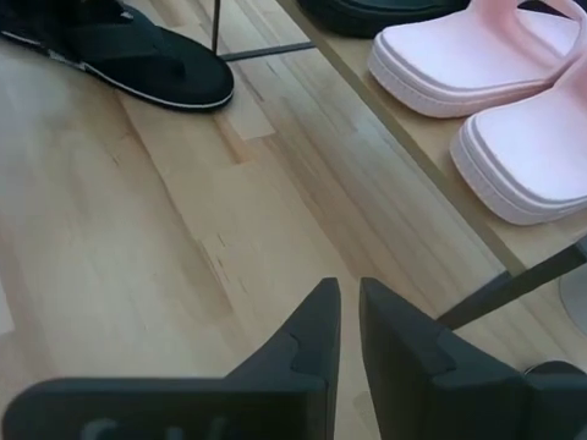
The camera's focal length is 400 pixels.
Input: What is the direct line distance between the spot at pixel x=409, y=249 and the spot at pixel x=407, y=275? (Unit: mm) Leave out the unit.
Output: 29
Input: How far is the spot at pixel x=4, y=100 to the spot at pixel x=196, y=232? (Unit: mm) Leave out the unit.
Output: 230
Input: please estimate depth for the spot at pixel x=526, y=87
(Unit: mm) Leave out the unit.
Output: 283
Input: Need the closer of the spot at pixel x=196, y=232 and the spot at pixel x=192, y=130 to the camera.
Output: spot at pixel x=196, y=232
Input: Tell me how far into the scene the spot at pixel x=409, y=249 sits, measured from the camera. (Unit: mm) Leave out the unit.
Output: 395
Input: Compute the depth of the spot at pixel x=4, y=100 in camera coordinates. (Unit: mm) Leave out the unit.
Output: 393
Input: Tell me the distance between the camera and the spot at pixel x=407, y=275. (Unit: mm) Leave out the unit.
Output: 378
